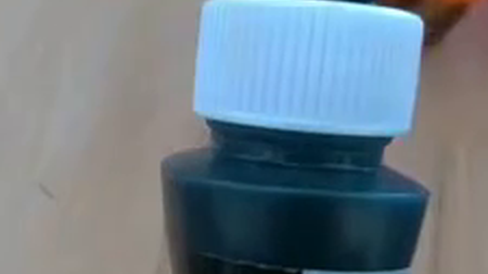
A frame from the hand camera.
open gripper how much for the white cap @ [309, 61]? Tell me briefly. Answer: About 0.014 m across.
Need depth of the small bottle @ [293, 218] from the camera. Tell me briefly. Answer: It's about 0.074 m away.
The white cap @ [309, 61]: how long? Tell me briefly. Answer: 0.025 m.
